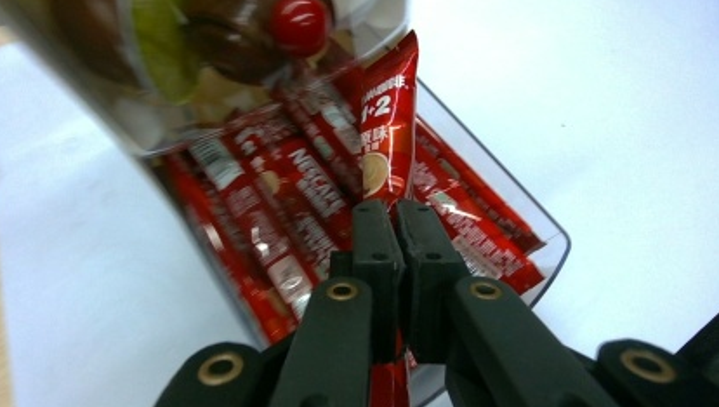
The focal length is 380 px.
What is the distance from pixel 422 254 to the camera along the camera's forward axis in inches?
3.16

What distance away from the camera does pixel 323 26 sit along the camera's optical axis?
0.346 ft

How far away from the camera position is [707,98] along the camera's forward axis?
0.272m

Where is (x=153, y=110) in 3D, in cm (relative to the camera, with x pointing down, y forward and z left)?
(-3.1, 12.6, 6.9)

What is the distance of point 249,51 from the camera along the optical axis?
0.117 meters

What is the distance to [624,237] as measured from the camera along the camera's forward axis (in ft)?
0.712

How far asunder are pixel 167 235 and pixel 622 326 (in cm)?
25.9

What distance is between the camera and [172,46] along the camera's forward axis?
0.118 m

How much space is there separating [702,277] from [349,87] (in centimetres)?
21.5

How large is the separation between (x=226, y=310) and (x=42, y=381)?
95 mm

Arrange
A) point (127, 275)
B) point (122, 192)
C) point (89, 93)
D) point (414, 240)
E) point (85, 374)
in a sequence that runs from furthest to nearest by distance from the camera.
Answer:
1. point (122, 192)
2. point (127, 275)
3. point (85, 374)
4. point (89, 93)
5. point (414, 240)

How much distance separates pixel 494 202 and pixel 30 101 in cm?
36.4

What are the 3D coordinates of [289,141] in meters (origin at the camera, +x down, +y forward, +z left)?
(-0.031, 0.189, 0.035)

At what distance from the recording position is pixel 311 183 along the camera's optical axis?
180 mm

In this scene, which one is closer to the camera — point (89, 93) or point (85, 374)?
point (89, 93)

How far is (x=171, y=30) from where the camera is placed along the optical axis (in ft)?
0.378

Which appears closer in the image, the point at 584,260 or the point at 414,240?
the point at 414,240

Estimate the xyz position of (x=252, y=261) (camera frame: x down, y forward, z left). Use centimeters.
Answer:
(2.3, 14.8, 4.2)

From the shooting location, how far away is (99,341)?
199 millimetres

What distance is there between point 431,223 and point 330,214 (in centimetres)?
8.4

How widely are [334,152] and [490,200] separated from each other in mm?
73

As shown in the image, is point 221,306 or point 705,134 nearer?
point 221,306

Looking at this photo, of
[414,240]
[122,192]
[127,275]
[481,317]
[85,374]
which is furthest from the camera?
[122,192]
